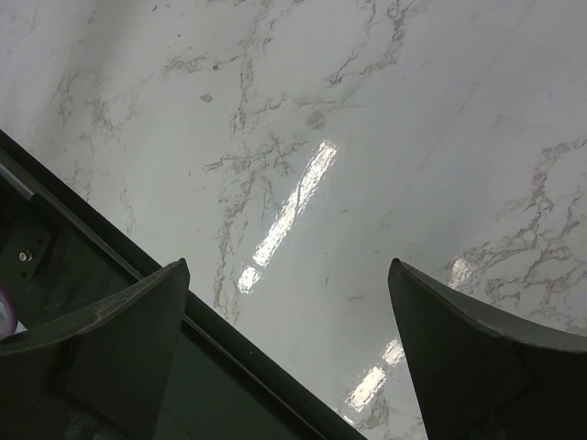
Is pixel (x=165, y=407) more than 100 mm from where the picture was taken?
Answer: yes
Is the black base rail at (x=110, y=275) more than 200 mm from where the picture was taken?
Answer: yes
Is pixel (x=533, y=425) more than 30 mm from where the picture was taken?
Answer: yes
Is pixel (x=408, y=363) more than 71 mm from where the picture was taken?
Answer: yes
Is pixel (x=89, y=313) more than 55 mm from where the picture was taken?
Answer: yes
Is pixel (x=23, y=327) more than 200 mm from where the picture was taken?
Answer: yes
